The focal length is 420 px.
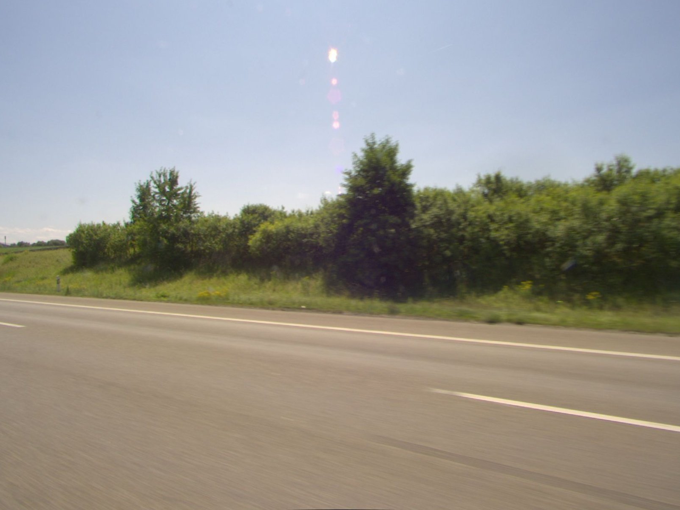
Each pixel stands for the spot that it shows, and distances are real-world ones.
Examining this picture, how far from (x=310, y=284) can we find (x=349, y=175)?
243 inches

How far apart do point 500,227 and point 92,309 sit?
18.0 m

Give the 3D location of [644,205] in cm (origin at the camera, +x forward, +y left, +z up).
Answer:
(1609, -1171, 184)

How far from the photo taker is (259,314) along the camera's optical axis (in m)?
13.6

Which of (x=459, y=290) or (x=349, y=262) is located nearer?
(x=459, y=290)

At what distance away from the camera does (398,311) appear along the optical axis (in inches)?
553

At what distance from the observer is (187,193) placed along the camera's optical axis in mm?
34007

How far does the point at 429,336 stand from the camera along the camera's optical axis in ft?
30.0

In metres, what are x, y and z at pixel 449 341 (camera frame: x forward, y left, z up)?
(8.57, -2.26, -1.71)

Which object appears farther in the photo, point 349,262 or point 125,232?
point 125,232

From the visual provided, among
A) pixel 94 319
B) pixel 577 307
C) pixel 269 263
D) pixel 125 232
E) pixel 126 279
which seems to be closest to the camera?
pixel 94 319

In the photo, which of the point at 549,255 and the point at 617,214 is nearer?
the point at 617,214

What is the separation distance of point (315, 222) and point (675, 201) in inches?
697

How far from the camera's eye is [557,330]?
10694mm

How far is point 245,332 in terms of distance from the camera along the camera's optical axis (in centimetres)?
960

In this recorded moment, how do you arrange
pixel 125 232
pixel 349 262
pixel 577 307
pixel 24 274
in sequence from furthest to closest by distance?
pixel 24 274
pixel 125 232
pixel 349 262
pixel 577 307

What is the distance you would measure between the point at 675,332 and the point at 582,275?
8.84 metres

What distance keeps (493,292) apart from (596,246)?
167 inches

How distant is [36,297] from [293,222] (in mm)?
14175

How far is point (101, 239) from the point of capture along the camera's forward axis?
3790 cm

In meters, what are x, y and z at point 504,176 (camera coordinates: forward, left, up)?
(23.70, -9.32, 4.26)

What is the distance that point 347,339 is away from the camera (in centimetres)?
874

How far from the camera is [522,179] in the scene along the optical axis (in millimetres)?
23381
